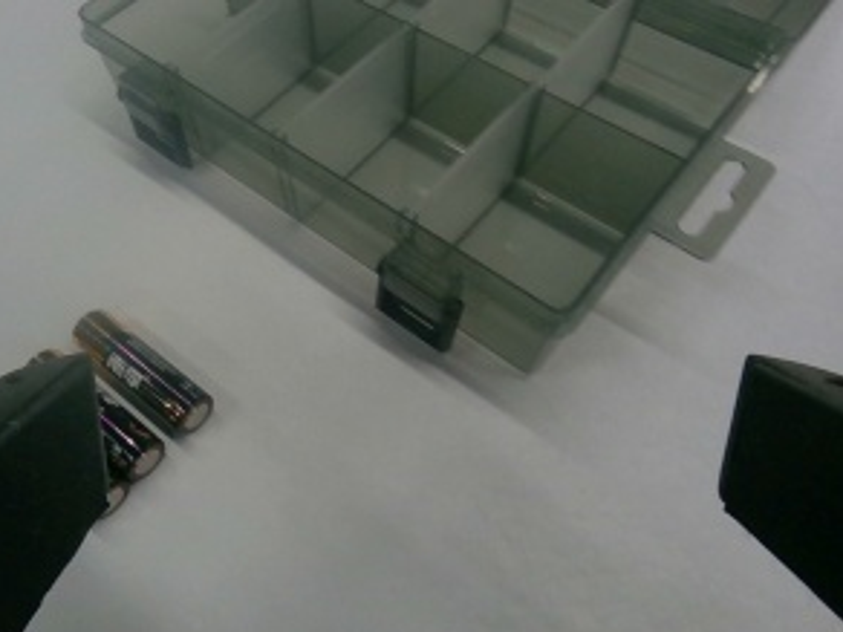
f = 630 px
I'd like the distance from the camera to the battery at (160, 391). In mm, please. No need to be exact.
around 182 millimetres
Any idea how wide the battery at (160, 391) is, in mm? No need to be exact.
around 15 millimetres
